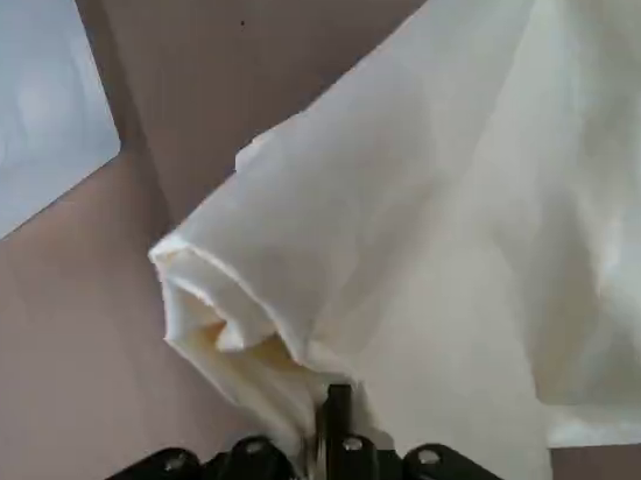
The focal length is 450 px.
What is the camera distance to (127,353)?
0.476 m

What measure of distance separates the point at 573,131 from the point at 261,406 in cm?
20.3

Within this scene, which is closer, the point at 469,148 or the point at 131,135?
the point at 469,148

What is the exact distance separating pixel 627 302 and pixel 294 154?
0.633ft

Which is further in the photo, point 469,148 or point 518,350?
point 518,350

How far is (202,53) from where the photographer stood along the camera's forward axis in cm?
36.2

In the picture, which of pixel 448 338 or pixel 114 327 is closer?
pixel 448 338

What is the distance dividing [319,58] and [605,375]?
0.257 metres

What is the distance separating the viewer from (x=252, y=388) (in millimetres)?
122

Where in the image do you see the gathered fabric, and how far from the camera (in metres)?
(317, 302), 0.129 metres

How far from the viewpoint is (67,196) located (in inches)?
19.54

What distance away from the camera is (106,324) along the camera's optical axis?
19.25 inches

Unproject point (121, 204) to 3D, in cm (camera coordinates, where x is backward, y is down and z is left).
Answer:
(-44.6, -3.4, 19.2)

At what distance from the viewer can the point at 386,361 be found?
0.582 ft

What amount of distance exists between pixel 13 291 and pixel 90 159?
0.262 m

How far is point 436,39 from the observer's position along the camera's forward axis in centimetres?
18.3

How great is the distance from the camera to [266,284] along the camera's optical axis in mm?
118

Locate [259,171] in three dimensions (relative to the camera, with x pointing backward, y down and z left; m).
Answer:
(-0.131, -0.020, 0.017)
